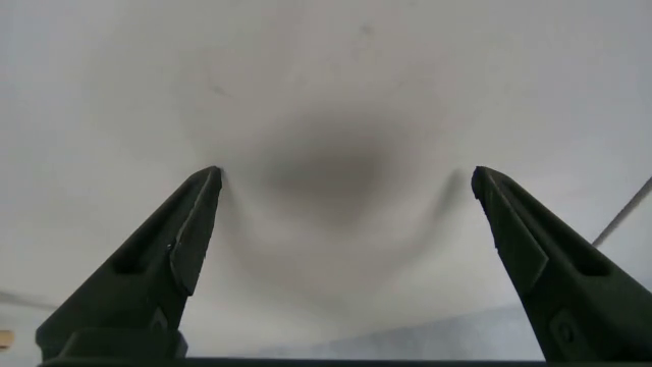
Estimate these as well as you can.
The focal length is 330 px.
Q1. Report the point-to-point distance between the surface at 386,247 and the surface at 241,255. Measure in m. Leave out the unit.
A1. 0.103

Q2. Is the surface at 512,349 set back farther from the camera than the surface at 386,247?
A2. Yes.

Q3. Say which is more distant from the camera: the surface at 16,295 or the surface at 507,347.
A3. surface at 507,347

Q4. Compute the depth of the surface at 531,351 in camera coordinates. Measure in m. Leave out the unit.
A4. 0.540

